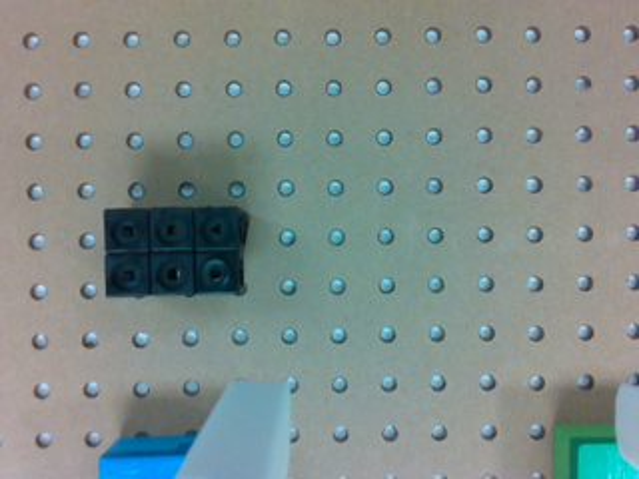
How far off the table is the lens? About 31.5 cm
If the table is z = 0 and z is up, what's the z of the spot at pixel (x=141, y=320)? About 0.0 cm
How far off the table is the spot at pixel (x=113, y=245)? About 3.8 cm
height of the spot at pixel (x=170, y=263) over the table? About 3.9 cm
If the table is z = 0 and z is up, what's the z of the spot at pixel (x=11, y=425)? About 0.0 cm
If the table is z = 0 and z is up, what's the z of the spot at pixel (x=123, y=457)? About 2.7 cm
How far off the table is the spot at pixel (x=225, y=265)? About 4.2 cm
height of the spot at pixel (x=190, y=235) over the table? About 3.8 cm
